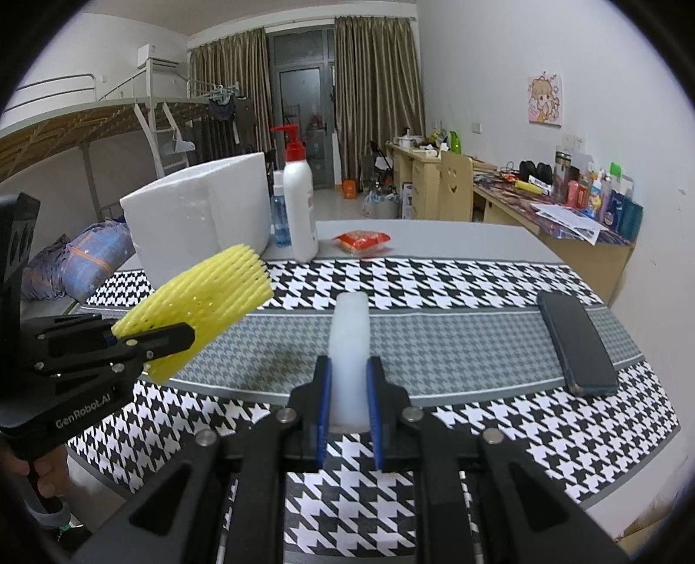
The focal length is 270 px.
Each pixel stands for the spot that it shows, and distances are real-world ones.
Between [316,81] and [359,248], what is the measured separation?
12.496 ft

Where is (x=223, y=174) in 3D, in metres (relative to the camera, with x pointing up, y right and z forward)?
(0.144, -0.147, 0.266)

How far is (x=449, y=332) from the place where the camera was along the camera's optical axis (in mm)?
256

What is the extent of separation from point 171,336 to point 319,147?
3898 mm

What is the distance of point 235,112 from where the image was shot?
2436mm

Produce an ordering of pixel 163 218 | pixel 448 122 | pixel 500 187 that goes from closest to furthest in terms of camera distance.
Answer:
pixel 163 218 < pixel 500 187 < pixel 448 122

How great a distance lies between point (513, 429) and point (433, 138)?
2.870m

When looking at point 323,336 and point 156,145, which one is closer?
point 323,336

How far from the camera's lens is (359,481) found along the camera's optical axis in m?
0.144

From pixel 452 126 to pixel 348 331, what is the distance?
282.6 cm

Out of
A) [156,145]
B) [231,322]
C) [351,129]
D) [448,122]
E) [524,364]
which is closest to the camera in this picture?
[231,322]

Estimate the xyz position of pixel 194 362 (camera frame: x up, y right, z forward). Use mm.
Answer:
(-67, -155, 231)

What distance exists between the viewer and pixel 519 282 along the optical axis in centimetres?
32.5

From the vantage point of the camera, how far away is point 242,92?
2637mm

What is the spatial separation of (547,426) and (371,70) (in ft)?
12.864

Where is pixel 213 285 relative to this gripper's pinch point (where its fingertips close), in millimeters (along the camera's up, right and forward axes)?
(44, -88, 29)

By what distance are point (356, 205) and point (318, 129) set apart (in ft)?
4.710

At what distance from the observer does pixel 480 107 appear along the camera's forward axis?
151.3 cm

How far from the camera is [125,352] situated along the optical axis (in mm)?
100

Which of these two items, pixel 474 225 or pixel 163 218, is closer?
pixel 163 218

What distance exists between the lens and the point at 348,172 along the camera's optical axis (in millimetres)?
3383

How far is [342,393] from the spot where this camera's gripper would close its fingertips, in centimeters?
1.7

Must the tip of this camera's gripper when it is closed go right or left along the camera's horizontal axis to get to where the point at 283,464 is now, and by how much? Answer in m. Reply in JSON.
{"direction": "left", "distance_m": 0.019}

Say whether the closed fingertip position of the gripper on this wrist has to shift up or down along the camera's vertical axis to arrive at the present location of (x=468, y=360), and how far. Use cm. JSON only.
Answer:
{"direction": "down", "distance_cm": 2.3}

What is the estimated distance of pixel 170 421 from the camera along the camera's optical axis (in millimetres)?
174

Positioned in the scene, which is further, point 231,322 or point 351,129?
point 351,129

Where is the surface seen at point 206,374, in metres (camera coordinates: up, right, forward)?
(-0.074, -0.134, 0.220)
